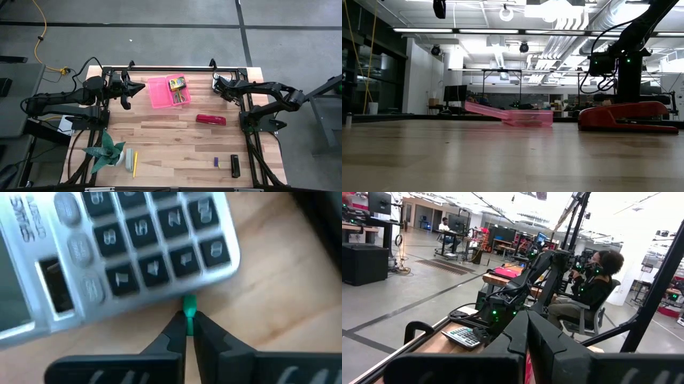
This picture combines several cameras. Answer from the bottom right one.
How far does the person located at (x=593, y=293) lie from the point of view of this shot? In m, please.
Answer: 1.59 m
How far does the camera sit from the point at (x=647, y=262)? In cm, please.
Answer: 449 cm
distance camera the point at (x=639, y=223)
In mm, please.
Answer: 4180 mm
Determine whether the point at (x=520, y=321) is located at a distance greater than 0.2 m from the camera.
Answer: no
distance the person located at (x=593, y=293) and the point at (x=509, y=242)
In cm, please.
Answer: 395 cm
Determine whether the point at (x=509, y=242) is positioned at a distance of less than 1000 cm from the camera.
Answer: yes
